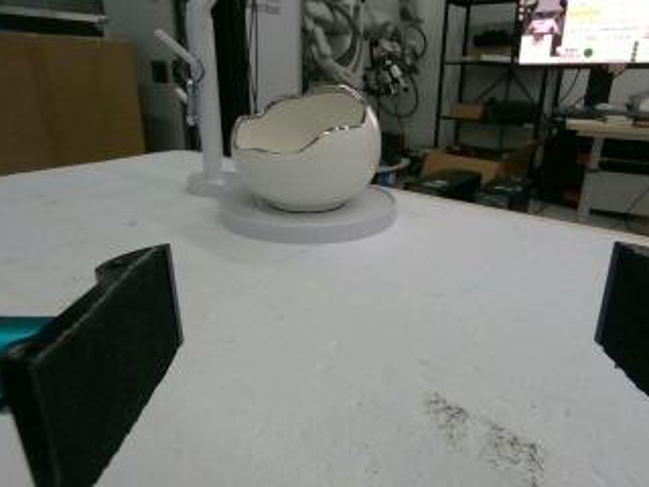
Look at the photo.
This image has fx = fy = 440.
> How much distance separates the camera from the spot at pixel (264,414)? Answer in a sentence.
The spot at pixel (264,414) sits about 184 mm away.
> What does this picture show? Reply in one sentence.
A white bowl with a wavy, silver-edged rim sits on a round base on a white table, seen from between two dark gripper fingers.
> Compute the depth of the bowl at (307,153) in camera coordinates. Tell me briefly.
Maybe 343 mm.
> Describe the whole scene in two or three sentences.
Two black gripper fingers frame a white tabletop with some dark specks on it. Toward the far side of the table, a white bowl with an uneven silver rim rests on a round, pale base beside an upright white post. Behind it are cardboard boxes, dark shelving, robotic equipment and a lit screen.
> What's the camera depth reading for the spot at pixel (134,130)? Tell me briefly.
Maybe 2138 mm.
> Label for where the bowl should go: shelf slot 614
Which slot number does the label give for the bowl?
The label gives shelf slot 614 for the bowl.
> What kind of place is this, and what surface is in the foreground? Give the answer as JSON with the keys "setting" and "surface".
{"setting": "indoor workshop or lab", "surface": "white tabletop"}
